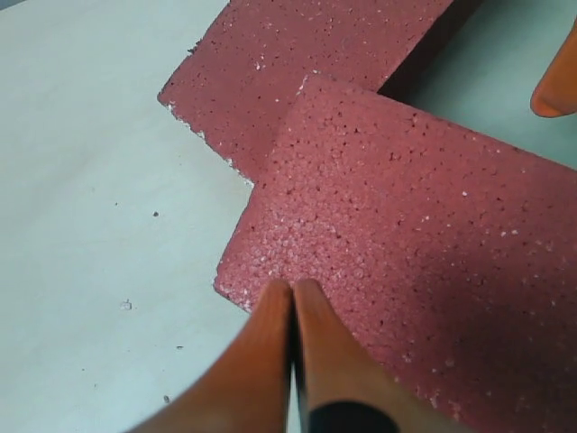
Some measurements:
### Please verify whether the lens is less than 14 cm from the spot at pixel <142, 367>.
no

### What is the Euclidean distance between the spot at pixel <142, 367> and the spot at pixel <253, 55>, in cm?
approx. 20.7 cm

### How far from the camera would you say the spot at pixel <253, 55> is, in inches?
approx. 10.8 in

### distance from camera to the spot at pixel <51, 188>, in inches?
approx. 13.6 in

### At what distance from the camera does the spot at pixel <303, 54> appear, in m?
approx. 0.269 m

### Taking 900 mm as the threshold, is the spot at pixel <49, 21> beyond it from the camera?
no

